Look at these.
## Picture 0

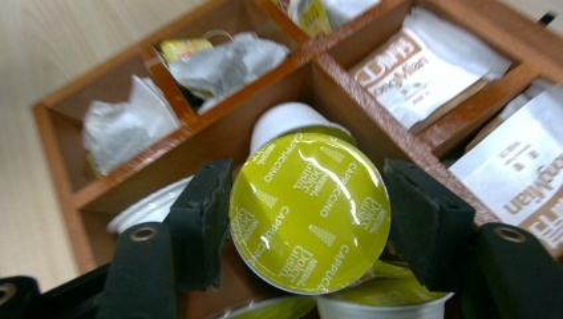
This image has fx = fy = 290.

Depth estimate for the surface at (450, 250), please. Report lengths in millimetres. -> 67 millimetres
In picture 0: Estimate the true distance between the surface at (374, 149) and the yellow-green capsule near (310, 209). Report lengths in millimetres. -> 53 millimetres
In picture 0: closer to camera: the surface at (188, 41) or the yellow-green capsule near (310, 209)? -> the yellow-green capsule near (310, 209)
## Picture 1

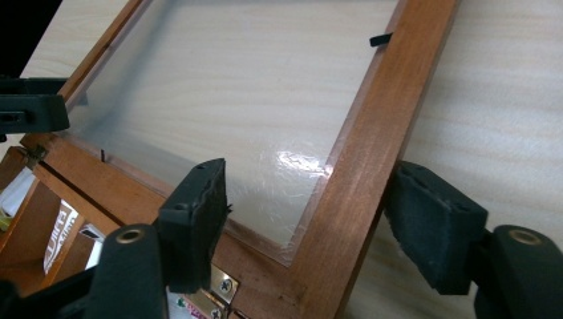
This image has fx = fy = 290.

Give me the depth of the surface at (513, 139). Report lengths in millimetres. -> 113 millimetres
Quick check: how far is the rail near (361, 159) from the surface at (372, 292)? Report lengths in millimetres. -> 60 millimetres
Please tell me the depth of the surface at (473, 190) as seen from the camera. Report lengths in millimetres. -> 114 millimetres
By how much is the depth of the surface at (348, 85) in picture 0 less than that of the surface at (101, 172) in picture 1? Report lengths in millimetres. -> 32 millimetres
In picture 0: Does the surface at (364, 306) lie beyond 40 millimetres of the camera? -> yes
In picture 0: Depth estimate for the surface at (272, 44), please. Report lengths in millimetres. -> 145 millimetres
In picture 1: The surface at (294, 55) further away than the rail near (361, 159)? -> yes
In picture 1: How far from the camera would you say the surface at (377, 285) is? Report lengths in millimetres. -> 120 millimetres
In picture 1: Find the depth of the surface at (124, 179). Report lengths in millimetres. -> 143 millimetres
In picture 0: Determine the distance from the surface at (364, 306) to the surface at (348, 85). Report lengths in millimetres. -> 83 millimetres
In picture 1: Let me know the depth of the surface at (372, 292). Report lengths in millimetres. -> 120 millimetres
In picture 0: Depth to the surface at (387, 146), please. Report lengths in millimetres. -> 115 millimetres
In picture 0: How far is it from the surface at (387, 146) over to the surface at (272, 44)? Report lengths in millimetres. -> 77 millimetres
